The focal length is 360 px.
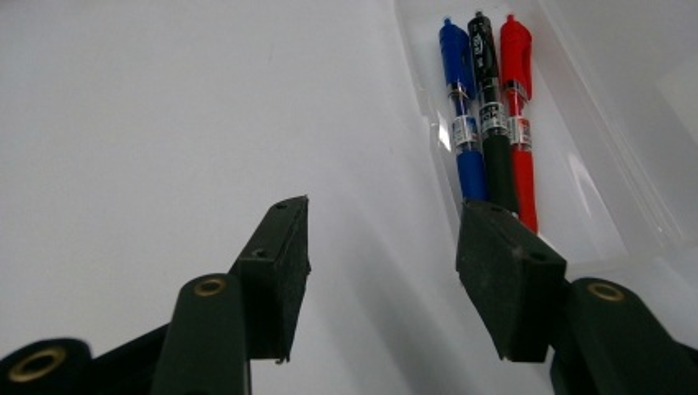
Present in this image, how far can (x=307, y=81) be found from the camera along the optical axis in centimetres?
21.5

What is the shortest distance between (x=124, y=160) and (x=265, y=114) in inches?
3.46

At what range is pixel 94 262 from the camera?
183 millimetres

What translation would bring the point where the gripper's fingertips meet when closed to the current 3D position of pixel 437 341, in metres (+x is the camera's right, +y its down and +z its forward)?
(0.027, 0.052, 0.032)

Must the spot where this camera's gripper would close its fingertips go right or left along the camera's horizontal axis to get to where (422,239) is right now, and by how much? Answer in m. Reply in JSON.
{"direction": "right", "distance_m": 0.025}

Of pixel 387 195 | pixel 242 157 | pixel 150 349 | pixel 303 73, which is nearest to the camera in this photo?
pixel 150 349

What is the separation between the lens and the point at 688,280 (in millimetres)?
141

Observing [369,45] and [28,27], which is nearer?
[369,45]

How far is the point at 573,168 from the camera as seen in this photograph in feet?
0.547

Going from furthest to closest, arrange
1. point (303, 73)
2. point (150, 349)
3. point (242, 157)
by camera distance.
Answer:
point (303, 73)
point (242, 157)
point (150, 349)

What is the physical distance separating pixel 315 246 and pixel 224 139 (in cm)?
8.6

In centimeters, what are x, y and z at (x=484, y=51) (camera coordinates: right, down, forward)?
(7.1, -7.6, 18.7)

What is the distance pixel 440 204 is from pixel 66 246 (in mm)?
196

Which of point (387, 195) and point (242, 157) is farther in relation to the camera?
point (242, 157)

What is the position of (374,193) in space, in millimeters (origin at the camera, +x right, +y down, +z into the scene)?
(13, -2, 177)

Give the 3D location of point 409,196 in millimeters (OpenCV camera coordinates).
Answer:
(29, 0, 173)

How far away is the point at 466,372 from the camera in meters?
0.138

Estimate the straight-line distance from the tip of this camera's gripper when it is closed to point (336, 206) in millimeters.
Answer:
66

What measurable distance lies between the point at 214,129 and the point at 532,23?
19.5 cm

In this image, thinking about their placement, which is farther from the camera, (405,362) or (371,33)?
(371,33)

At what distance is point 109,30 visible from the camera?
26.6cm

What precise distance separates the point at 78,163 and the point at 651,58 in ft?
1.068

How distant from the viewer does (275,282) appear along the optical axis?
0.232 ft

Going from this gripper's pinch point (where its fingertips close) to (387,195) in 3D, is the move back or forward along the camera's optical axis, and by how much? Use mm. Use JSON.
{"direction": "forward", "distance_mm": 63}

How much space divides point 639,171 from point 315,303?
0.518 ft

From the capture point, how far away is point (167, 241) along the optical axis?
0.182 metres

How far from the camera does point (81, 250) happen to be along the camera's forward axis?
0.187 meters
